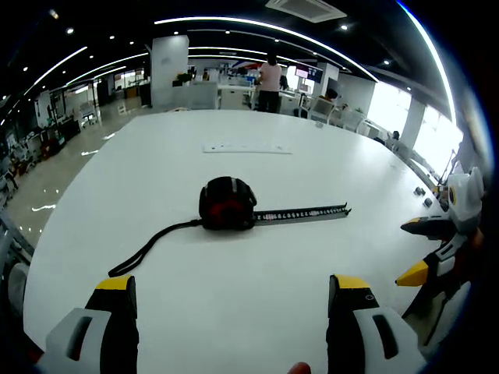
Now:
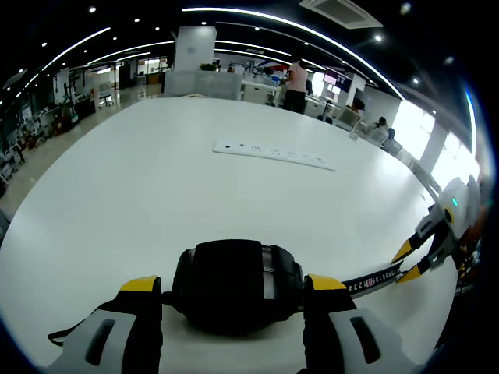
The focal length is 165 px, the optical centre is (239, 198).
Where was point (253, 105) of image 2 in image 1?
[231, 111]
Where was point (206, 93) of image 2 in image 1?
[186, 103]
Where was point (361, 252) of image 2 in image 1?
[309, 199]
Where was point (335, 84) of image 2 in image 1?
[307, 77]
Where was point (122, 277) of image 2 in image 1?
[163, 220]
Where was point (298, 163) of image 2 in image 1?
[263, 152]
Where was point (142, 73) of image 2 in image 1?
[119, 88]
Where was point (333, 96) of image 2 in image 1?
[306, 88]
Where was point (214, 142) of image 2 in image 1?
[203, 146]
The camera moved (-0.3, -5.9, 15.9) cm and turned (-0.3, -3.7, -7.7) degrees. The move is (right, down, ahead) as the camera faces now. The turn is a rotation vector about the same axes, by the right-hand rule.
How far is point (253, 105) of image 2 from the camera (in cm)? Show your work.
Match in image 1: (231, 111)
Lens distortion: too large to triangulate
Estimated depth ≈ 73.5 cm
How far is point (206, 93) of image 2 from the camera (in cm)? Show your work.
Match in image 1: (186, 103)
Lens distortion: too large to triangulate
Estimated depth ≈ 81.1 cm
